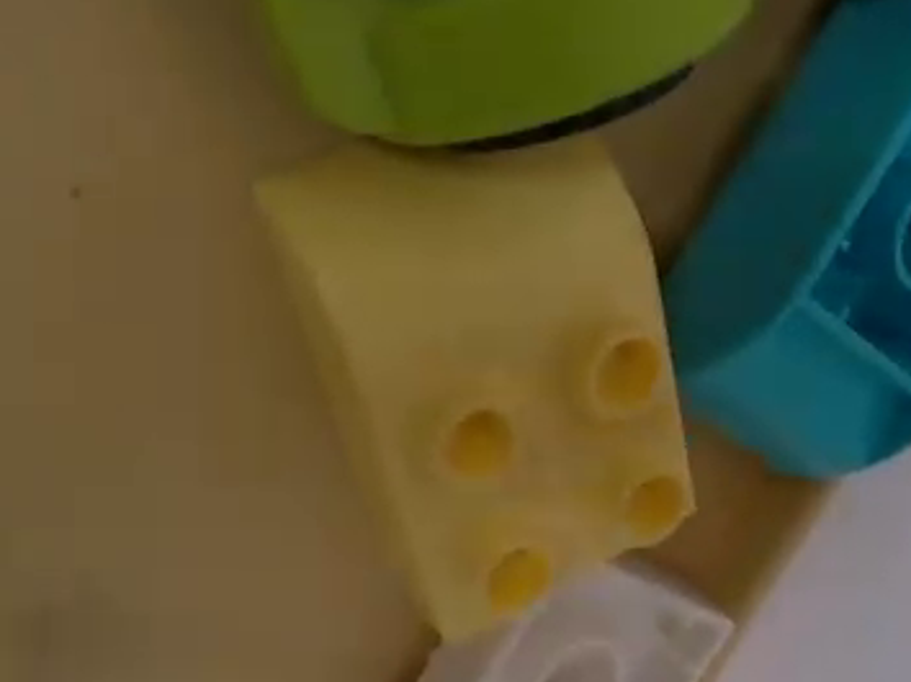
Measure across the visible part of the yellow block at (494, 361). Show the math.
Real size ≈ 3.2 cm
Endpoints: (354, 414), (660, 299)
Size in pixels = sqrt((660 - 354)^2 + (414 - 299)^2) = 327 px
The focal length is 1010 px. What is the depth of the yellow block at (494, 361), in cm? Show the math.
Depth = focal length * real size / size in pixels = 1010 * 3.2 / 327 = 9.9 cm
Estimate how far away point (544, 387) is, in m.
0.097
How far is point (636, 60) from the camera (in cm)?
7.8
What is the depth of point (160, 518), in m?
0.107
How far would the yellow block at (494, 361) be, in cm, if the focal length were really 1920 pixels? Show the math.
Depth = focal length * real size / size in pixels = 1920 * 3.2 / 327 = 18.8 cm
